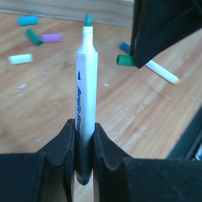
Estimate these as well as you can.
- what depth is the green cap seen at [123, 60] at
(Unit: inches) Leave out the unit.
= 8.5
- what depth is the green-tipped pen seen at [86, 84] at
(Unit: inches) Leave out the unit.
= 3.9
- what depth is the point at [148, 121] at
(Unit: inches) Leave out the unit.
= 11.2
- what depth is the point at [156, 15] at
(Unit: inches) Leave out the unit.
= 7.1
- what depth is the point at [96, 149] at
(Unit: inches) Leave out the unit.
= 3.5
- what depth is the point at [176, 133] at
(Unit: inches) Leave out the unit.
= 11.5
